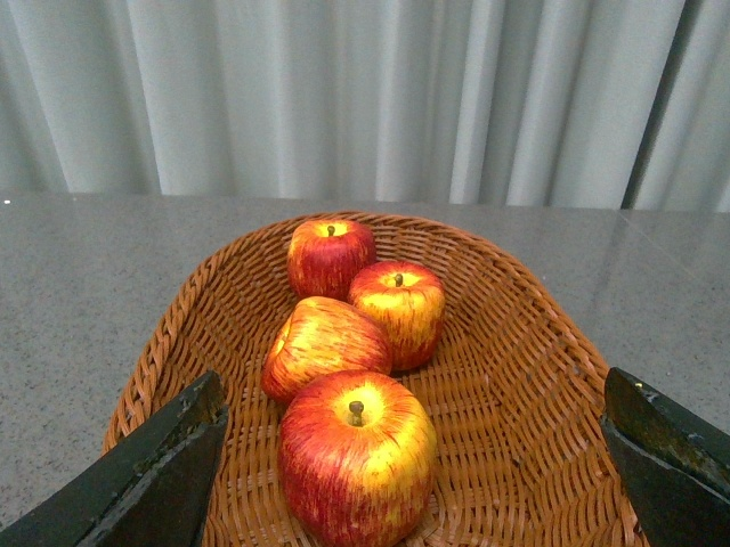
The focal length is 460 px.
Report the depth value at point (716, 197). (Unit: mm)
Depth: 651 mm.

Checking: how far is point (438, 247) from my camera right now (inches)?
About 15.1 in.

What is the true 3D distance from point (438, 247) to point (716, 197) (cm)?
That's roughly 52.8 cm.

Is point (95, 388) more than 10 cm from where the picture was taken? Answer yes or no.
yes

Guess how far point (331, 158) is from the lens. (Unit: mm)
Roughly 645 mm from the viewpoint.

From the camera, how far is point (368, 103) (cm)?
The depth is 60.1 cm.

